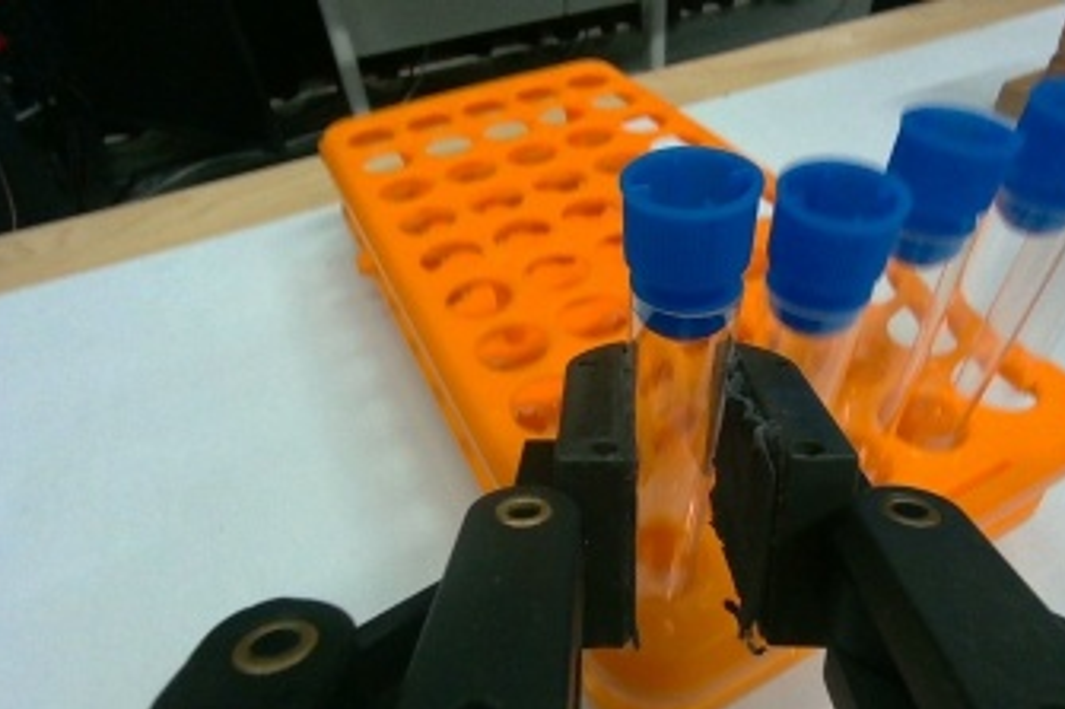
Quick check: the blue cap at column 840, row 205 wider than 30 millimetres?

No

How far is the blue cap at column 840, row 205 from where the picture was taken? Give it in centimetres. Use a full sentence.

Seen from the camera, the blue cap at column 840, row 205 lies at a depth of 7.2 centimetres.

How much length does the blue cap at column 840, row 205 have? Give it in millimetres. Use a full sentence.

Lengthwise, the blue cap at column 840, row 205 comes in at around 18 millimetres.

